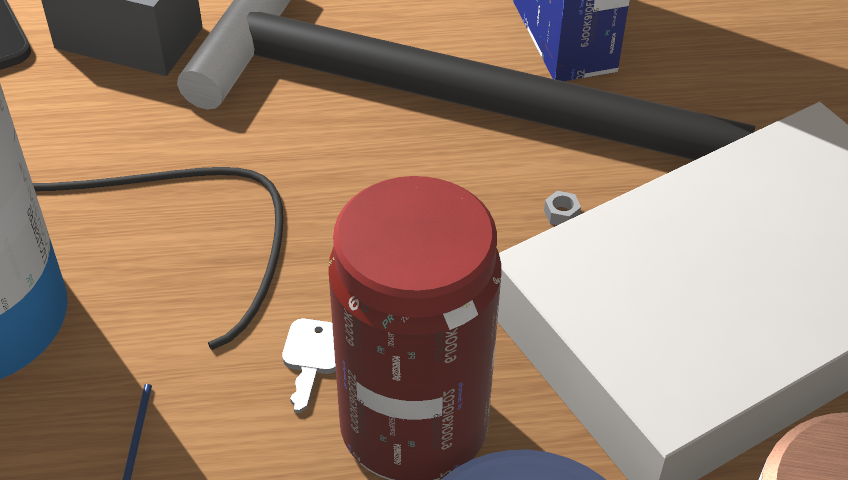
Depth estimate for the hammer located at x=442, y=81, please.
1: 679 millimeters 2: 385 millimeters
1

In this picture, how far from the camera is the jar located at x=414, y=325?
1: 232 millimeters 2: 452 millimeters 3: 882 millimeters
2

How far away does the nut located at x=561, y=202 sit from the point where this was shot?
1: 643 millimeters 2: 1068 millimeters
1

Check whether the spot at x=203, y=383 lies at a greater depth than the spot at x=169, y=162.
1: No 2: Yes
1

